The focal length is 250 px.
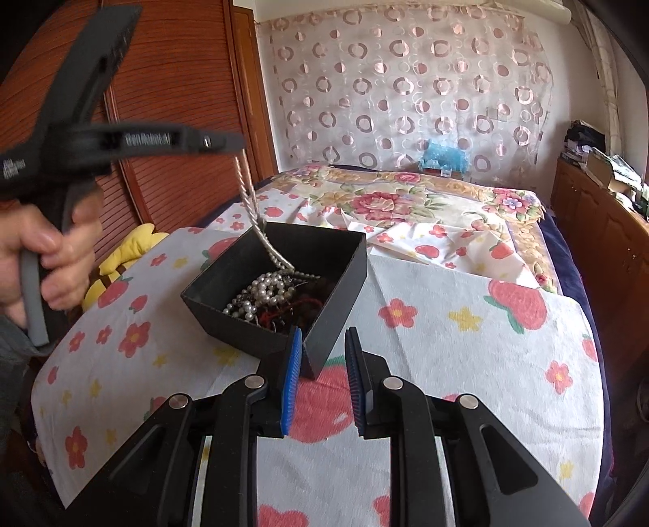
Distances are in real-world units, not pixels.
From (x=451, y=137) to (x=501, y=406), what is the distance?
1.982 m

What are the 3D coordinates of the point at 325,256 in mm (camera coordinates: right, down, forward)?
(2, -17, 253)

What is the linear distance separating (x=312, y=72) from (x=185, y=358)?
2.195 meters

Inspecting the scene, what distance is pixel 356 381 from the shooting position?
8.1 cm

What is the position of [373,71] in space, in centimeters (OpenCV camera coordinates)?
(37.7, -152.1, 140.0)

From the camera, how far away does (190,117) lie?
81.6 centimetres

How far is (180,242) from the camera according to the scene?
396mm

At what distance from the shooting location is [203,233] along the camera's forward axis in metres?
0.404

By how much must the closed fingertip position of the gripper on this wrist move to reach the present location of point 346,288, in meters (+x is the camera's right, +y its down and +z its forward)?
(0.017, -0.024, 0.071)

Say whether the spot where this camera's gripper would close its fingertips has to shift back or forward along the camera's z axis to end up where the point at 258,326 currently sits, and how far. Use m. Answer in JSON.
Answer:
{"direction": "forward", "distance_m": 0.029}

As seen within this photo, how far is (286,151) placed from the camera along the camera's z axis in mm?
2148

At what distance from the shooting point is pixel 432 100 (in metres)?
1.392

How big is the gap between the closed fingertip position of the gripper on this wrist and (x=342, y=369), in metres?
0.073

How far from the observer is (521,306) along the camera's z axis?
0.200 m

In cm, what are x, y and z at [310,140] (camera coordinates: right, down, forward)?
(-11.0, -117.2, 199.3)

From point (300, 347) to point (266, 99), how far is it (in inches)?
95.85

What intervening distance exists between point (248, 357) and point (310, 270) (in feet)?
0.373

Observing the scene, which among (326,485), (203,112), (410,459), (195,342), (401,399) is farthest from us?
(203,112)

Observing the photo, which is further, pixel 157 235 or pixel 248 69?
pixel 248 69

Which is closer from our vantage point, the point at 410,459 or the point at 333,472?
the point at 410,459

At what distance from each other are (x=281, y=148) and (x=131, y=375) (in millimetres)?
2350

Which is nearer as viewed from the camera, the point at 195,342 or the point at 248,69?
the point at 195,342

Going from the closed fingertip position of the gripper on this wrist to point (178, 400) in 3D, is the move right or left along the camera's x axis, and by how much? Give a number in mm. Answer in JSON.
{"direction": "left", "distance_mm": 47}

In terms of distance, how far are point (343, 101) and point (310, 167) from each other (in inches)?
33.45

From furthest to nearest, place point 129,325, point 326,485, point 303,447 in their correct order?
point 129,325 → point 303,447 → point 326,485

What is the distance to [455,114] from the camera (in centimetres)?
138.6

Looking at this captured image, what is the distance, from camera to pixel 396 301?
0.771 feet
